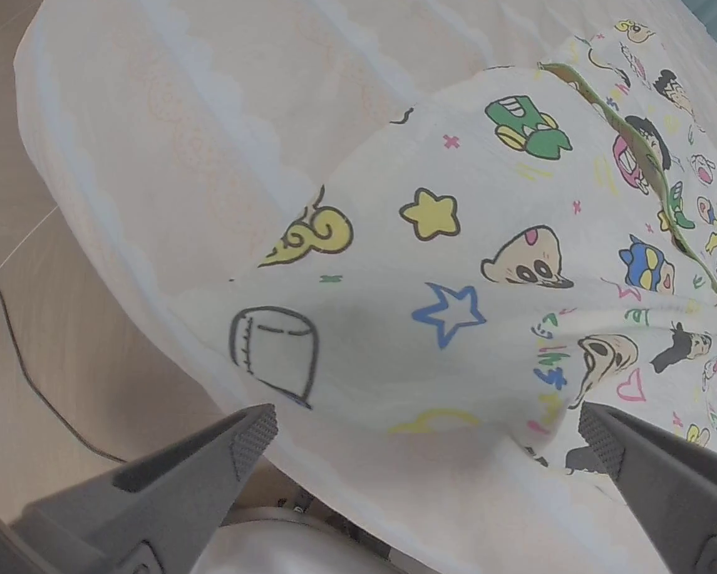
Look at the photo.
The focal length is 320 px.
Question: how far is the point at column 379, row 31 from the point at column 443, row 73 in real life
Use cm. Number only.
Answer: 4.3

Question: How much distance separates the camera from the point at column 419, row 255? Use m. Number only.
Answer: 0.123

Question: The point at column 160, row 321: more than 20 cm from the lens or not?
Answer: No

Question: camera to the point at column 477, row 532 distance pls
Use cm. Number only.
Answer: 13.0

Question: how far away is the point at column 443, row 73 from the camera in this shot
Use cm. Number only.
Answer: 14.8

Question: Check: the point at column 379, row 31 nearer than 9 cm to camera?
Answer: No

